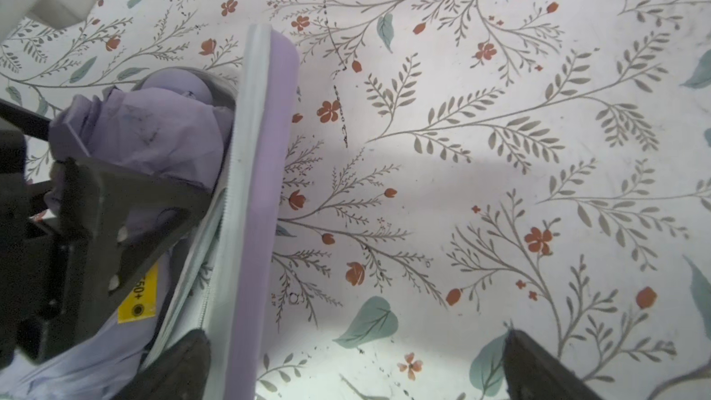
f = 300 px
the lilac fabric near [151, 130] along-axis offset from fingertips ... 9.7 centimeters
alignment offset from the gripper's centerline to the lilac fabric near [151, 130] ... left: 11.5 centimeters; up: 3.4 centimeters
